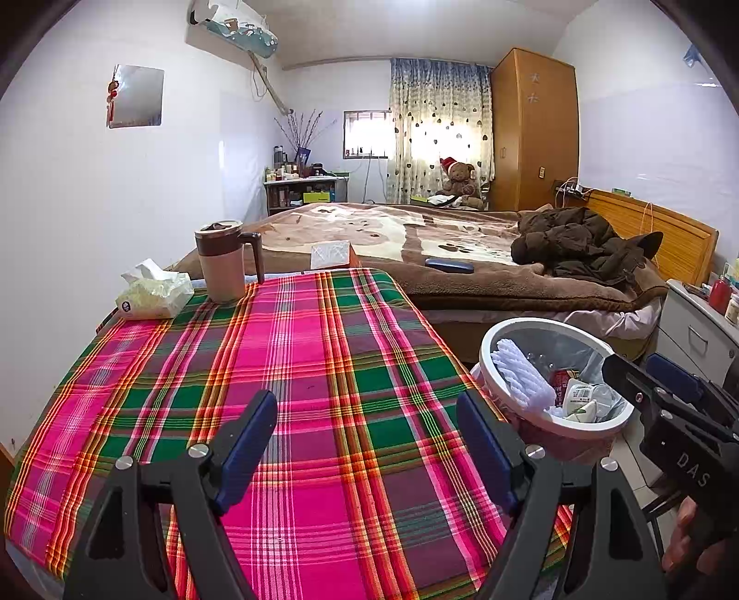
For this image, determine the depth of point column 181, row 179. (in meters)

1.31 m

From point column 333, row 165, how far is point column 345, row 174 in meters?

0.17 m

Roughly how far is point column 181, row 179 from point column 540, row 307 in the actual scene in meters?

1.90 m

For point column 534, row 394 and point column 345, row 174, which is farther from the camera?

point column 345, row 174

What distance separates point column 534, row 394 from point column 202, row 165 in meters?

2.07 m

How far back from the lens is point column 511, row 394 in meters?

0.26 m

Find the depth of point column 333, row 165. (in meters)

2.57 m

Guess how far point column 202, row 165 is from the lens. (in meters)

1.46 m

